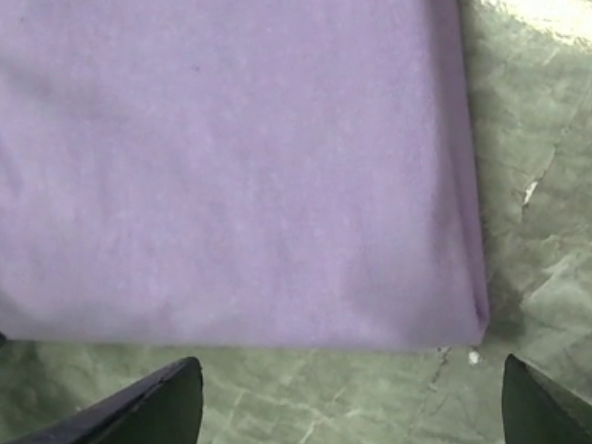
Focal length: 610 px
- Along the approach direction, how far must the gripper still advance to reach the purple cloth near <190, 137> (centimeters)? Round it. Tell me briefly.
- Approx. 10 cm.
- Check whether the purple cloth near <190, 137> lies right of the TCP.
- No.
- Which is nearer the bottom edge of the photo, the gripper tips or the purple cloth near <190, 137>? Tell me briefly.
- The gripper tips are closer to the bottom edge than the purple cloth near <190, 137>.
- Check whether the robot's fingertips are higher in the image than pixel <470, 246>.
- No.
